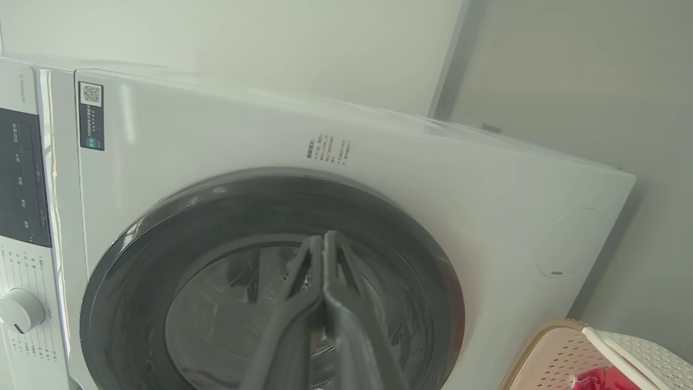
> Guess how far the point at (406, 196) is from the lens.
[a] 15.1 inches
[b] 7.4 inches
[a] 15.1 inches
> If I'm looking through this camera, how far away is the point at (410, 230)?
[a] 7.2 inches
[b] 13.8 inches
[b] 13.8 inches
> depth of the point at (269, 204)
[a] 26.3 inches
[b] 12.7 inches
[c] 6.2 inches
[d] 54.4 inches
[b] 12.7 inches
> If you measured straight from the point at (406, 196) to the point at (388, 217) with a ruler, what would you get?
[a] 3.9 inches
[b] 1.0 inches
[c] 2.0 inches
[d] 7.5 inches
[c] 2.0 inches
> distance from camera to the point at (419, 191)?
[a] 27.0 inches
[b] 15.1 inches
[b] 15.1 inches
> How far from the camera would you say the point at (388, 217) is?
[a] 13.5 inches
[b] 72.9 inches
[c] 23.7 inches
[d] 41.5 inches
[a] 13.5 inches
